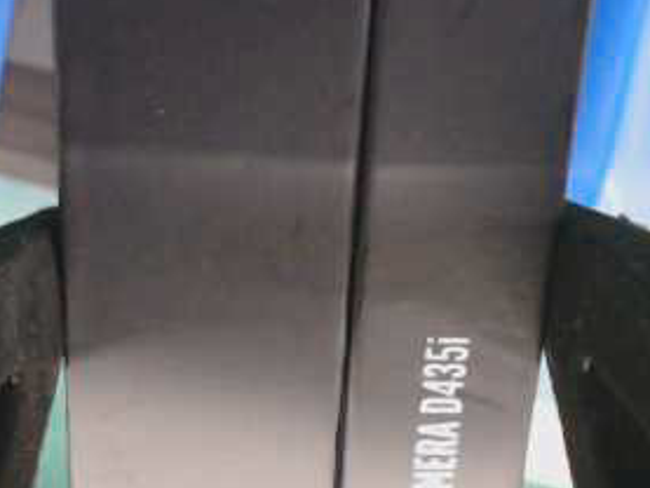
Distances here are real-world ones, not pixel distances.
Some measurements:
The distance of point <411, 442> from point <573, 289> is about 29 mm.
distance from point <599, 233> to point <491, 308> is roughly 19 mm
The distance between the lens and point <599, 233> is 141 mm.
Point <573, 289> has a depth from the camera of 146 mm.
